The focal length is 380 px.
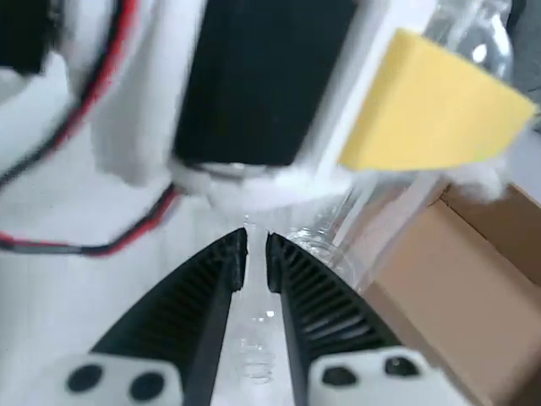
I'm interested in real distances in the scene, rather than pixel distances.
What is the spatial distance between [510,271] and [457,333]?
0.10 metres

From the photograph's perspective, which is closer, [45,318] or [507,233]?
[45,318]

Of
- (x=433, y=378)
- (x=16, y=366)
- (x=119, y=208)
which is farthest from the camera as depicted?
(x=119, y=208)

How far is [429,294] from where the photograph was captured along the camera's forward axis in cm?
33.4

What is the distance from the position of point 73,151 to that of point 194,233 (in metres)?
0.13

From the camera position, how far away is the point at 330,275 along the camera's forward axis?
0.11m

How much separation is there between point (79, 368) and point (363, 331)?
6.2 cm

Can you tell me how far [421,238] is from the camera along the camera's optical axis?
37.7cm

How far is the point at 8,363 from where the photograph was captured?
0.21 m

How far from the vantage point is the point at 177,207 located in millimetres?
304

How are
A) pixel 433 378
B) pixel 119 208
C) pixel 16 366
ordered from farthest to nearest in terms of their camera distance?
pixel 119 208, pixel 16 366, pixel 433 378

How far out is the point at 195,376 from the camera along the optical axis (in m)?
0.08

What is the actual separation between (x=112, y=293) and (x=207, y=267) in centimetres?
15.9

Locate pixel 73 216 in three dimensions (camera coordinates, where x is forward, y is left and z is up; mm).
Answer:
(280, 151, -10)

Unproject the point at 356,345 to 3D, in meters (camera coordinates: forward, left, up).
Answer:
(0.087, -0.017, -0.032)

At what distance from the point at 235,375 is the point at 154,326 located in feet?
0.50

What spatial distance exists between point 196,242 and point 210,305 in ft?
0.62

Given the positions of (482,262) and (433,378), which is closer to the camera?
(433,378)

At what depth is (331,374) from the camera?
0.08 m

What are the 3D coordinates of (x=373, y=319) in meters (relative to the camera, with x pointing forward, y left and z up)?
(0.094, -0.023, -0.029)

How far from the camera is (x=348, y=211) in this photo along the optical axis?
13.50 inches

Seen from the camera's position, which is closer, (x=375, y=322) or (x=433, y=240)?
(x=375, y=322)

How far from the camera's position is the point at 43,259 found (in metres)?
0.25
